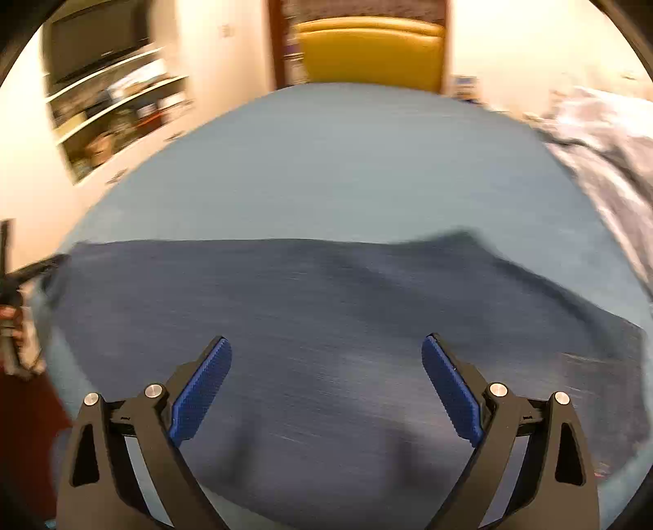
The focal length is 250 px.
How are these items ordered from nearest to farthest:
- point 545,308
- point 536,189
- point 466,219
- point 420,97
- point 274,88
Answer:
1. point 545,308
2. point 466,219
3. point 536,189
4. point 420,97
5. point 274,88

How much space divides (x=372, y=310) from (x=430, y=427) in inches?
4.45

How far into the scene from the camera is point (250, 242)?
285 millimetres

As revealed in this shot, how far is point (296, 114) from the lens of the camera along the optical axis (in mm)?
670

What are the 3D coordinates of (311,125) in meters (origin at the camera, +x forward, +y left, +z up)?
(0.577, 0.048, 0.372)

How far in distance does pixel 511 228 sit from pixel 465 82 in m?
1.810

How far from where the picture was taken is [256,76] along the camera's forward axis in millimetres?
1767

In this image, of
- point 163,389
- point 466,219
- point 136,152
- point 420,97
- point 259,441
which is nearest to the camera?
point 163,389

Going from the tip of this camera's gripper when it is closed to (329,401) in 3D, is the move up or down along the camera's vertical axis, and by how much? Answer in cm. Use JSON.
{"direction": "down", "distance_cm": 6.0}

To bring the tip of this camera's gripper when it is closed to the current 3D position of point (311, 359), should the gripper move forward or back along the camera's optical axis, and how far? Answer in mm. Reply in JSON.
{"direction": "forward", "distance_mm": 62}

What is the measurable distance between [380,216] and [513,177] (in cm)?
36.9

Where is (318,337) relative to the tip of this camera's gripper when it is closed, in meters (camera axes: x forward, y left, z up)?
(0.074, 0.010, -0.020)

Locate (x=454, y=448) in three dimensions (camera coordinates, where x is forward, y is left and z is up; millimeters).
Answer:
(133, -91, -131)

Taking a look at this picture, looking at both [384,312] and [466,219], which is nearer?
[384,312]

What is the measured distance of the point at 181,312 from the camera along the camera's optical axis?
22.1 cm

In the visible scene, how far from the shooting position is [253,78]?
68.67 inches

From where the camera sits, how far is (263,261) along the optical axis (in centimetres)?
26.3

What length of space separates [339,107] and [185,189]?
23.52 inches

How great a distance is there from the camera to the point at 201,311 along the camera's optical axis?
0.222 m

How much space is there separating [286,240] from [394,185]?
19.3 centimetres

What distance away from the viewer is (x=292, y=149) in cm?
46.8

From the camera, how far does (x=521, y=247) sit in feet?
0.889

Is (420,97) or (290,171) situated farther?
(420,97)

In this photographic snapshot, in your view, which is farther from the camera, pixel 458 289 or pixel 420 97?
pixel 420 97

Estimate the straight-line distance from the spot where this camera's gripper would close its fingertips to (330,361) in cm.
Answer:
7.0

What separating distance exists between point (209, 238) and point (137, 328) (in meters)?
0.145

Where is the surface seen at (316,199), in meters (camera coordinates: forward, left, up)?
(0.338, 0.018, 0.096)
